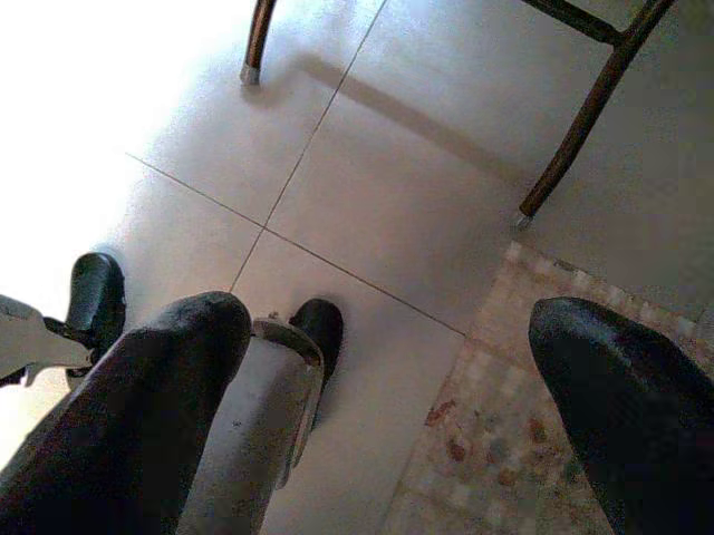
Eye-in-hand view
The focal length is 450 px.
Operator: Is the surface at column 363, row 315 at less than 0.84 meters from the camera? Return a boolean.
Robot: true
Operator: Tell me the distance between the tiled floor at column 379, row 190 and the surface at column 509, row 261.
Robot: 20 centimeters
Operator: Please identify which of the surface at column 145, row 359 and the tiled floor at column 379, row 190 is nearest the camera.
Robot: the surface at column 145, row 359
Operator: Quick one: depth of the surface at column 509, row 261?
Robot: 62 centimeters
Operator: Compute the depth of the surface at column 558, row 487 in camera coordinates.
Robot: 61 centimeters
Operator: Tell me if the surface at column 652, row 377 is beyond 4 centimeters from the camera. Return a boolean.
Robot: true
